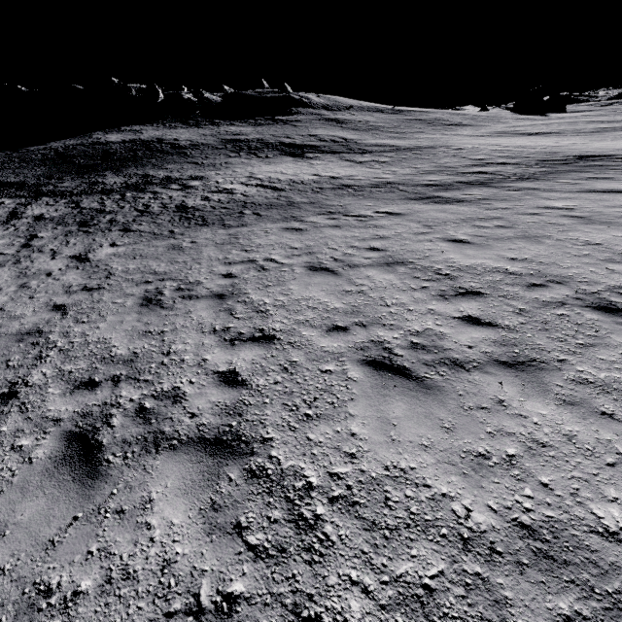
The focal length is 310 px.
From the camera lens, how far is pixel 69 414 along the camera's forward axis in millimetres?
4387

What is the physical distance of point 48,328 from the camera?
6.72m

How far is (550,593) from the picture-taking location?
7.44 ft

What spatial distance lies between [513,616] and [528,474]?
1.21 metres

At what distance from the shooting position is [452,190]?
577 inches

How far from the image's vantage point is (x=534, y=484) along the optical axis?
115 inches

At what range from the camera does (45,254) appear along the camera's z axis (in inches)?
467

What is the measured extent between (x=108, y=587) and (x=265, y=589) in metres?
1.33

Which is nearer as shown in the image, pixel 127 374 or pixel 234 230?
pixel 127 374

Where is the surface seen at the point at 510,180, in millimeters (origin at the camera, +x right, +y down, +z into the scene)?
(9954, -6515, 15500)

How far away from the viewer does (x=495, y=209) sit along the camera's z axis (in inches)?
442

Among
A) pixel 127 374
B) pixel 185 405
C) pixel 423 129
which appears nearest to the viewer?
pixel 185 405

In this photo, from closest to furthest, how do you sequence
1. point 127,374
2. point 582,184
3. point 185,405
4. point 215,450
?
1. point 215,450
2. point 185,405
3. point 127,374
4. point 582,184

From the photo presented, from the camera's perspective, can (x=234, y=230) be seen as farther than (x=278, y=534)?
Yes

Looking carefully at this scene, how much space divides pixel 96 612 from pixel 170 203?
57.8ft

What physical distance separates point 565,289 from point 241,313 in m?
6.31

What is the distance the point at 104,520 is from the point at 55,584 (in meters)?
0.51

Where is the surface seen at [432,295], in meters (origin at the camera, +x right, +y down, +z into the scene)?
(2.43, -0.30, 6.20)

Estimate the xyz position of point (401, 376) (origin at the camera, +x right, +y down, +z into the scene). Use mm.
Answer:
(1269, 916, 4344)

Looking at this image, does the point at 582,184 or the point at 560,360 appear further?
the point at 582,184

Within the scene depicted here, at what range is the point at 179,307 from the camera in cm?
690

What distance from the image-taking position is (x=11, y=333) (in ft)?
21.9

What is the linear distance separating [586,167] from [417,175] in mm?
8488
